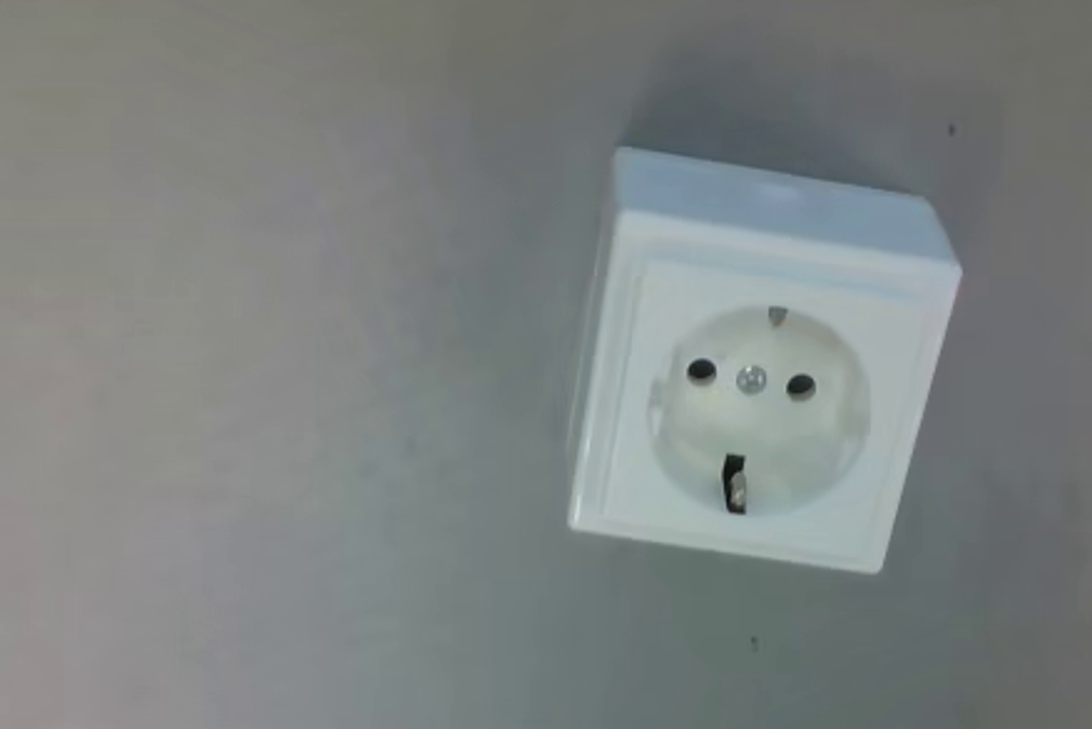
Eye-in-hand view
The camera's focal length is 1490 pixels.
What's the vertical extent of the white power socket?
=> Its top is 5.1 centimeters up.
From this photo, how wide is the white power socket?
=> I'd put it at 6.1 centimeters.
